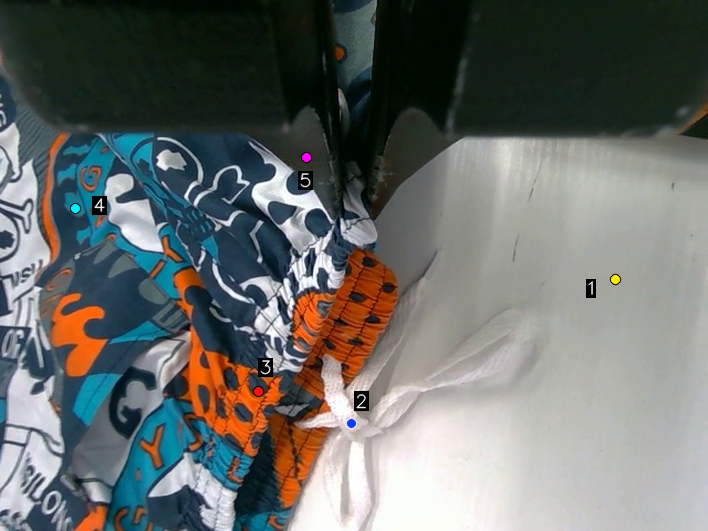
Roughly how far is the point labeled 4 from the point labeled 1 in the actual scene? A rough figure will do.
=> The 3D distance between the point labeled 4 and the point labeled 1 comes to 33 centimeters.
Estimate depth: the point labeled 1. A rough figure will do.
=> The point labeled 1 is at a depth of 16 centimeters.
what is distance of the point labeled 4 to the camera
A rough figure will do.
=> As far as I can tell, the point labeled 4 is 31 centimeters from the camera.
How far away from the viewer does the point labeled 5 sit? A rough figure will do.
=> The point labeled 5 appears at a camera distance of 9 centimeters.
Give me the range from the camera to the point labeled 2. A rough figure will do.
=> Measured from the camera, the point labeled 2 is 18 centimeters away.
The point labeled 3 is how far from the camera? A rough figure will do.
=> The depth of the point labeled 3 is 18 centimeters.
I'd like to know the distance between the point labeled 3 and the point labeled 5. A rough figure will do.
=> The distance of the point labeled 3 from the point labeled 5 is about 12 centimeters.
